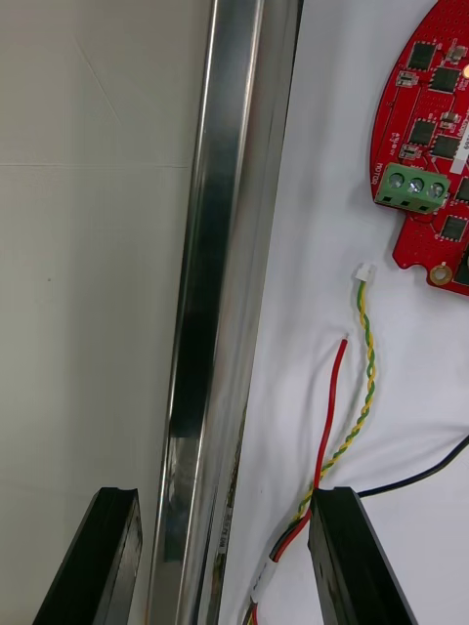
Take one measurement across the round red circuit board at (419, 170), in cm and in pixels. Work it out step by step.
Actual size ~ 6.3 cm
Edge pixels: (419, 24), (419, 266)
Size in the image = 266 - 24 = 242 px
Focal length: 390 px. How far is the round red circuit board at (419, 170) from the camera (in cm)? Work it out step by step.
Depth = focal length * actual size / size in the image = 390 * 6.3 / 242 = 10.2 cm
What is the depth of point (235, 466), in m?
0.143
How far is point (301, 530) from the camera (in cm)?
15.1
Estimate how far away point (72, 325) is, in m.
0.138
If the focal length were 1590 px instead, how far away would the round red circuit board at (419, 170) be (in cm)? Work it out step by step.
Depth = focal length * actual size / size in the image = 1590 * 6.3 / 242 = 41.4 cm
